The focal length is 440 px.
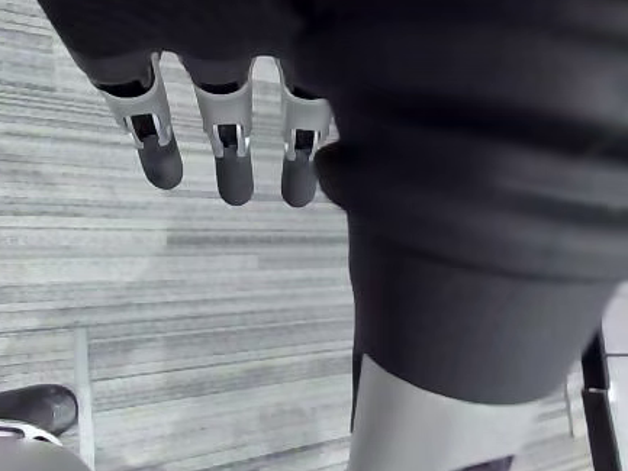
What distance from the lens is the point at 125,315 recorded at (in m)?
0.572

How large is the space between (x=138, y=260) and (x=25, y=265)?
0.420 ft

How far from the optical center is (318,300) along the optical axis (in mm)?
698

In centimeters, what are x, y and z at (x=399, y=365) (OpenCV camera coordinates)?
(1.3, 2.0, 6.5)

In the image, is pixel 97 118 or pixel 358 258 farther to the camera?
pixel 97 118

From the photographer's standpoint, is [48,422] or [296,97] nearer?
[296,97]

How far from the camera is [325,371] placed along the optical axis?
67.9cm

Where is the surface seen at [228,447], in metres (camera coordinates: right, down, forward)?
(-0.120, 0.296, 0.596)

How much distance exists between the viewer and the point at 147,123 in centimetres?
15.3

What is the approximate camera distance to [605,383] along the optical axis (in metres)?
0.988

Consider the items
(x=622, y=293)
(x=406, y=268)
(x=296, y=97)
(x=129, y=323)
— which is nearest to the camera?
(x=406, y=268)

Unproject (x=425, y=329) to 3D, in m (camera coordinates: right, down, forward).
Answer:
(0.016, 0.013, 0.060)

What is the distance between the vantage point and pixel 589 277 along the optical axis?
0.169 ft

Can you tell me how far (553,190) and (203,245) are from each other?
617mm

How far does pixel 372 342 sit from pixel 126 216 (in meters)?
0.594

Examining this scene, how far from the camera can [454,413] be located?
0.063 m

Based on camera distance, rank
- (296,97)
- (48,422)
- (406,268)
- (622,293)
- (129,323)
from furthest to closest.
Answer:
(622,293), (129,323), (48,422), (296,97), (406,268)

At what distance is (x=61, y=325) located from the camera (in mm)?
537

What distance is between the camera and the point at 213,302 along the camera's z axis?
2.055 feet

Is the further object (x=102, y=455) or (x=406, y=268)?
(x=102, y=455)

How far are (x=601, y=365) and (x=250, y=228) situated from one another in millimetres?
889

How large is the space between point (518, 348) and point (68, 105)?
2.202 ft

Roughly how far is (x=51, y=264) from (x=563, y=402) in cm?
98.4
